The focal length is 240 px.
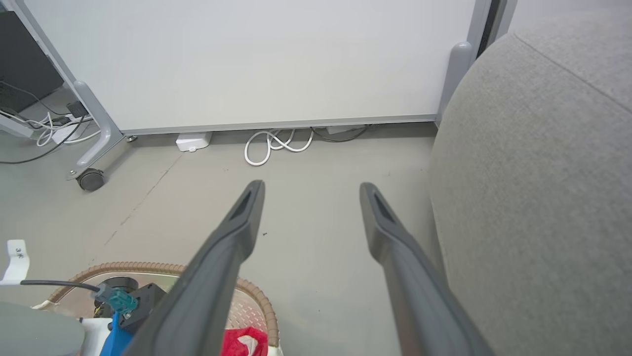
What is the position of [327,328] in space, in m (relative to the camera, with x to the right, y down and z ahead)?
(0.021, 0.227, 0.358)

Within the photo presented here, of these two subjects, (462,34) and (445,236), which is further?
(462,34)

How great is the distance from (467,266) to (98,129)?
1.27 metres

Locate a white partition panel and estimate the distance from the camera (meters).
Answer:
(247, 60), 0.546 meters

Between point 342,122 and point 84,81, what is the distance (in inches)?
27.98

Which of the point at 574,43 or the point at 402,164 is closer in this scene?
the point at 574,43

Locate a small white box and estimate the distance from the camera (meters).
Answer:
[193,142], 0.739 meters

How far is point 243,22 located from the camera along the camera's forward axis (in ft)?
1.61

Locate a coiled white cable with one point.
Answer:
(271, 145)

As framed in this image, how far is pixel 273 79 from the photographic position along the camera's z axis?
571 millimetres

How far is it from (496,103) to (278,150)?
1.821 feet

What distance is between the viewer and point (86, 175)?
0.64 m

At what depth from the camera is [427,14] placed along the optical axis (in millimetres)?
446

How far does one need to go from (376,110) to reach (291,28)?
269mm

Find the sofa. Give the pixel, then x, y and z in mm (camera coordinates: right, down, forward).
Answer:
[543, 197], at (136, 12, 137)

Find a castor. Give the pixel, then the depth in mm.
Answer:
[90,179], 647 mm

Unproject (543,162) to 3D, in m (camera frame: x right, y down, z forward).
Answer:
(0.142, -0.009, 0.143)

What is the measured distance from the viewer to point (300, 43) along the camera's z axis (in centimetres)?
50.8

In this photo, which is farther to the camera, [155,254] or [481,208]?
[155,254]

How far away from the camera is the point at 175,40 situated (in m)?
0.53

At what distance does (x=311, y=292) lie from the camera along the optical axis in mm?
399

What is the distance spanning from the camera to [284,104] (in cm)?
61.4
